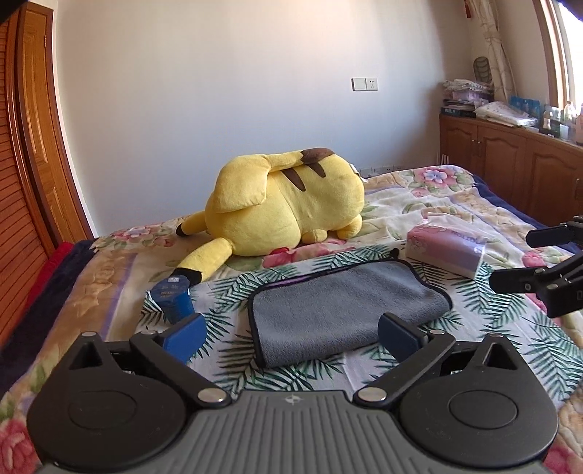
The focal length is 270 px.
Input: Please determine whether the pack at (446, 248) is closer to the camera than the surface at (147, 111). Yes or no?
Output: yes
Input: How much larger is the depth of the surface at (445, 132) than that of the surface at (347, 226)?
Output: about 87.3 cm
Input: Tell me how far it is between the pack at (446, 248) and the small blue jar at (175, 297).
Output: about 45.7 cm
